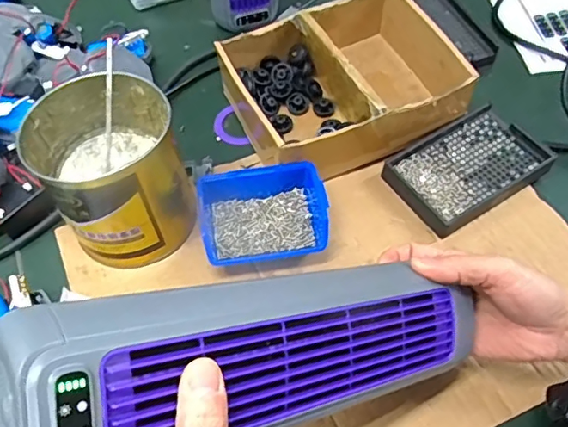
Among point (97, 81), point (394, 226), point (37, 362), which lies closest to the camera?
point (37, 362)

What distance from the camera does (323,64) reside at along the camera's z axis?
0.558 m

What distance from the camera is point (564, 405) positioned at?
34.7 cm

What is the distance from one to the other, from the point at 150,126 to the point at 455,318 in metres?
0.310

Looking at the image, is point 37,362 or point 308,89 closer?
point 37,362

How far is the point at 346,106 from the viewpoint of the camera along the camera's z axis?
54.3 cm

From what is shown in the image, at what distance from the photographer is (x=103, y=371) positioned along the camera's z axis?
19.8 centimetres

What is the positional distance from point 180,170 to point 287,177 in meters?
0.098

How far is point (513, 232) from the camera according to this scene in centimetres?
49.0

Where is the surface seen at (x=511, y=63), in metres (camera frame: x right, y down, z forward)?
(0.257, -0.169, 0.621)

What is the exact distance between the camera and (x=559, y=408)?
1.141ft

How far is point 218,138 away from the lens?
563mm

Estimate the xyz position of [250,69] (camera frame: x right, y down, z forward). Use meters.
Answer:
(-0.038, -0.156, 0.575)

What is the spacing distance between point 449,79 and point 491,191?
0.122 m

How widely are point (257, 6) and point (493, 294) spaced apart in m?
0.447

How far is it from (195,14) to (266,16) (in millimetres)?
110

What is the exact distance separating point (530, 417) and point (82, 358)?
1.147 feet

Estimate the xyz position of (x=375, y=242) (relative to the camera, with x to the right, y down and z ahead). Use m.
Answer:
(0.083, 0.027, 0.483)

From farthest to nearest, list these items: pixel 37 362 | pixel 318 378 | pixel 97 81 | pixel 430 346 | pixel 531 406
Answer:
pixel 97 81
pixel 531 406
pixel 430 346
pixel 318 378
pixel 37 362

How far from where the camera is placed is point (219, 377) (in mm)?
220

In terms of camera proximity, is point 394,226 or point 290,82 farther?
point 290,82

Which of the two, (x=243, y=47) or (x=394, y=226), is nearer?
(x=394, y=226)

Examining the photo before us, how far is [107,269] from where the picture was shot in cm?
47.0
